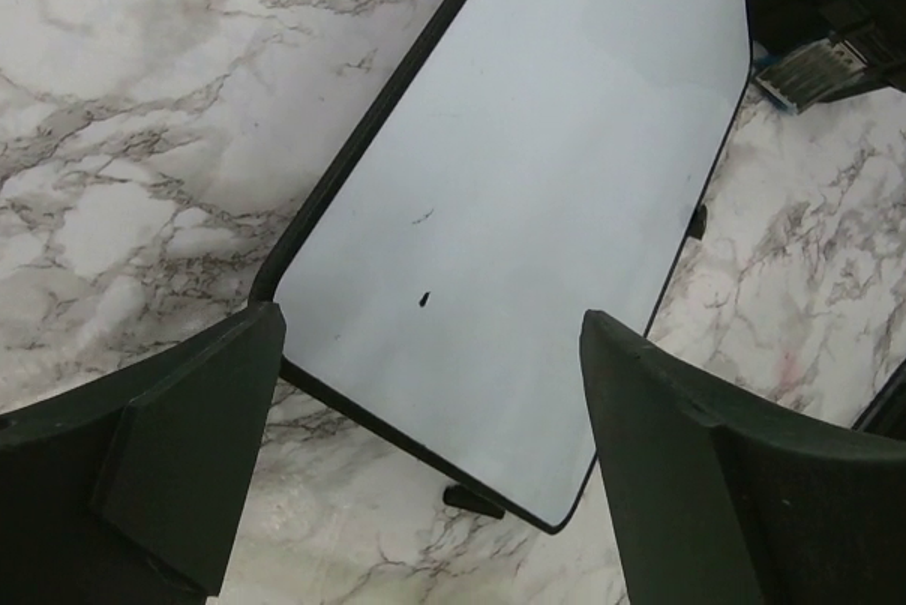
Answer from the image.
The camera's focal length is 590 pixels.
**Distance between end-effector fingertips and the whiteboard at pixel (521, 198), in cm? Reply in plain English.**
12.5 cm, roughly.

